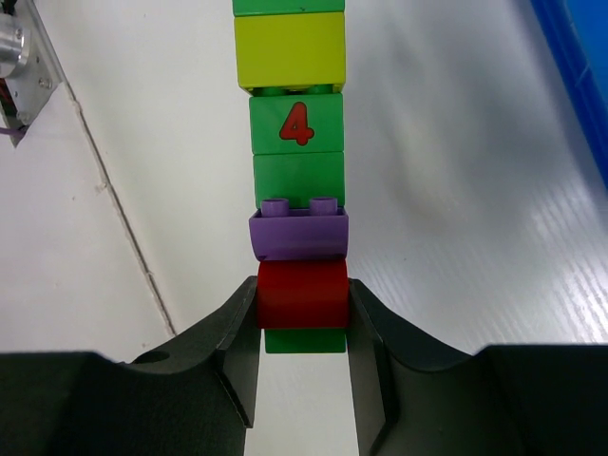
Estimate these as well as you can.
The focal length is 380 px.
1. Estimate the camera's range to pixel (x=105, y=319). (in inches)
~15.8 inches
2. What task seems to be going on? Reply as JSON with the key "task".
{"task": "gripping a stack of toy blocks"}
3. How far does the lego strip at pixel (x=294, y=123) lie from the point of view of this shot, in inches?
~4.8 inches
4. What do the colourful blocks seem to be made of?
Plastic
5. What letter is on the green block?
It's not a letter but a red number 4.
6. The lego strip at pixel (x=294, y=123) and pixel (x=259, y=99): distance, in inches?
~0.5 inches
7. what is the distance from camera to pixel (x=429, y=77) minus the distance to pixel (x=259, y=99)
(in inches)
~4.0 inches
